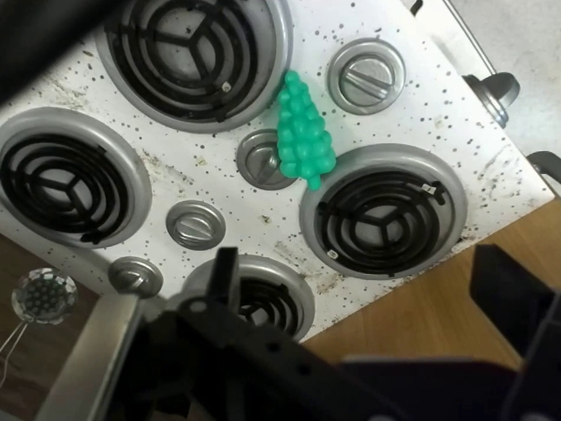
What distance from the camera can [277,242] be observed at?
38.9 cm

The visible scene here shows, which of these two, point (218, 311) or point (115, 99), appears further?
point (115, 99)

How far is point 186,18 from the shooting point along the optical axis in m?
0.287

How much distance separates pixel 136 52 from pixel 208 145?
0.275ft

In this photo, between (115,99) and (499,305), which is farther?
(115,99)

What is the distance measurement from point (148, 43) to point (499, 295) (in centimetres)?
26.4

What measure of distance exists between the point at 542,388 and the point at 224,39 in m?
0.272

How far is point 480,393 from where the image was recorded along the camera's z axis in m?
0.085

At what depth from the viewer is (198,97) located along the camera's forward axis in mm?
309

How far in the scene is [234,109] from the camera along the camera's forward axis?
0.314m

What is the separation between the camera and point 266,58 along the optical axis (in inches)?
11.44

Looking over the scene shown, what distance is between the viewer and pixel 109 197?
36.2 centimetres

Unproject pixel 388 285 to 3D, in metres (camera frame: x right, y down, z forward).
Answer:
(0.100, 0.069, 0.401)

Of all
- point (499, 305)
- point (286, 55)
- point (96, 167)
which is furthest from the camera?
point (96, 167)

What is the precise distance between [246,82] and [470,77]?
16.3cm

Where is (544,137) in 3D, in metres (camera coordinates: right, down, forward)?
(0.555, -0.154, 0.913)

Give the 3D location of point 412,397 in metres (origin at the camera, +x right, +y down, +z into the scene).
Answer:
(0.026, 0.037, 0.085)

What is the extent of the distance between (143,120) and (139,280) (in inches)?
6.56

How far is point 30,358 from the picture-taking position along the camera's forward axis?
0.358 m

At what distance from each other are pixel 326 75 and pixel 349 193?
3.54 inches

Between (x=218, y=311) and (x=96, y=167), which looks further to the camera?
(x=96, y=167)

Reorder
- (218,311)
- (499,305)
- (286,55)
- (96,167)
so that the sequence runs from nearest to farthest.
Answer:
(218,311) < (499,305) < (286,55) < (96,167)

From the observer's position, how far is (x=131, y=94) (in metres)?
0.317
